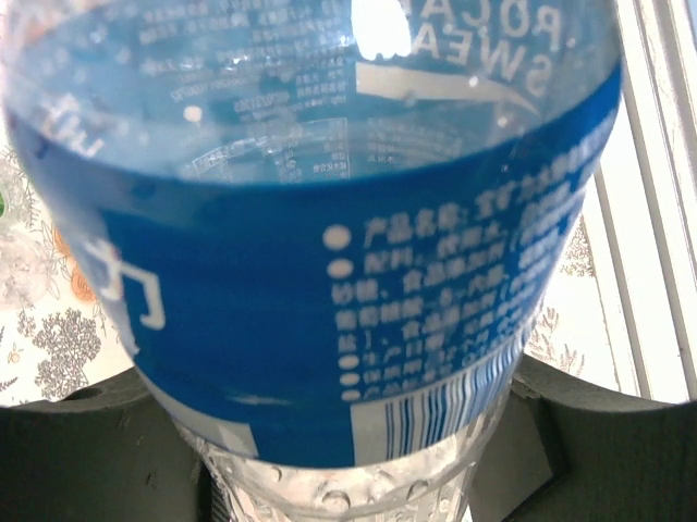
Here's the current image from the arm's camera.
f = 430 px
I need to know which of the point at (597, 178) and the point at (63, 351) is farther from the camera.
The point at (63, 351)

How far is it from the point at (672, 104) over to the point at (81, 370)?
0.471 m

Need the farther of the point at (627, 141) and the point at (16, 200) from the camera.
The point at (16, 200)

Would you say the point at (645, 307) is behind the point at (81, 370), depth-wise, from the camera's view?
No

